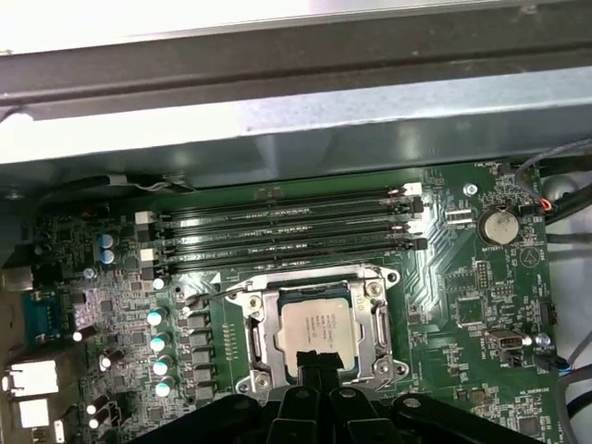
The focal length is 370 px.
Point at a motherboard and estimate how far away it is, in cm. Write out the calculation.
Position in the image: (188, 296)
Edges: (27, 325), (551, 301)
Apparent size = √((551 - 27)² + (325 - 301)²) = 525 px
Actual size ≈ 30.5 cm
Depth = focal length · actual size / apparent size = 370 · 30.5 / 525 = 21.5 cm
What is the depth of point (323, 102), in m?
0.066
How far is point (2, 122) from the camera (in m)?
0.065
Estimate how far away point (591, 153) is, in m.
0.230
